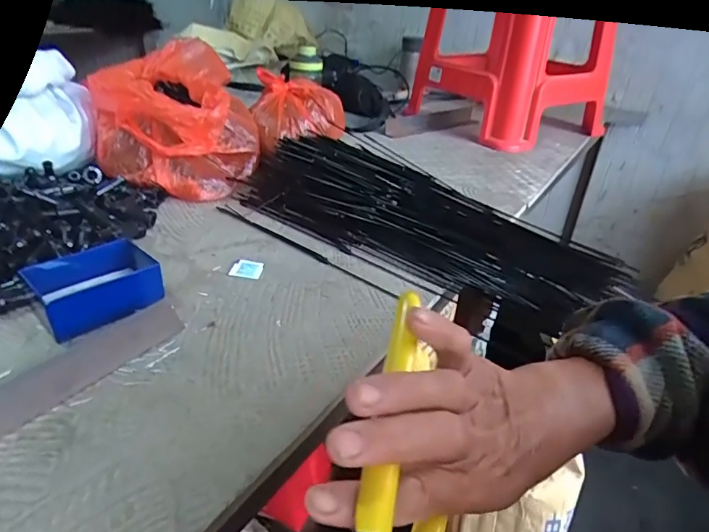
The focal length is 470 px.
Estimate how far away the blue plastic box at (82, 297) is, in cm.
48.3
